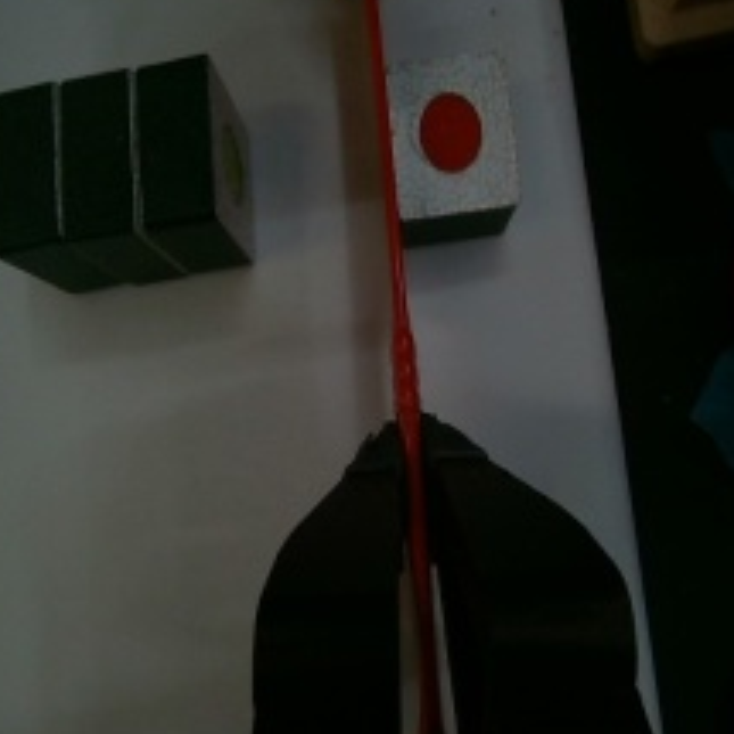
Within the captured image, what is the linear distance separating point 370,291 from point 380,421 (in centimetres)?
2.8

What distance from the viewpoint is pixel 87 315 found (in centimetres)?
16.3

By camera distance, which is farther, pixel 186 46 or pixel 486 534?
pixel 186 46

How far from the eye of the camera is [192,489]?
154mm

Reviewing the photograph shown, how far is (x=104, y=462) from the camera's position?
158 millimetres

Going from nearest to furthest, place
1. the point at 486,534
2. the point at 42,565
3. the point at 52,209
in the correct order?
the point at 486,534
the point at 52,209
the point at 42,565

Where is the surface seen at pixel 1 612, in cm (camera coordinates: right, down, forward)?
(-10.5, 5.3, 15.6)

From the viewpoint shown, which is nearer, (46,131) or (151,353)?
(46,131)

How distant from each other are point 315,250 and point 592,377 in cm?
8.4

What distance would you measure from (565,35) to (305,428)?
0.116 m

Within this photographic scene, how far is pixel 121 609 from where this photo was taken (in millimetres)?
153

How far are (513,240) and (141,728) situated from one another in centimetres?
14.7

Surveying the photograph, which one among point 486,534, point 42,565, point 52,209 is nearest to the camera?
point 486,534

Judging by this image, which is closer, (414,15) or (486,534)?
(486,534)

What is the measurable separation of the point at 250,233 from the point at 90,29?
0.248ft

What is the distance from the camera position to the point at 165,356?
15.9cm

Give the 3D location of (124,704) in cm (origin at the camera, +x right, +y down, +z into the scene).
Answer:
(-6.8, 7.1, 15.0)

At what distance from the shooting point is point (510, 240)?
15.3 cm

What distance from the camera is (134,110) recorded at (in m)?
0.137

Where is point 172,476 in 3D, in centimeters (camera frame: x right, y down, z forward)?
(-5.6, 2.4, 15.5)

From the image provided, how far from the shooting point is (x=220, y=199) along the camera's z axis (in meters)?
0.135

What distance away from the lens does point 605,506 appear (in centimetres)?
14.3

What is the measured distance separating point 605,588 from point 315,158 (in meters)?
0.123
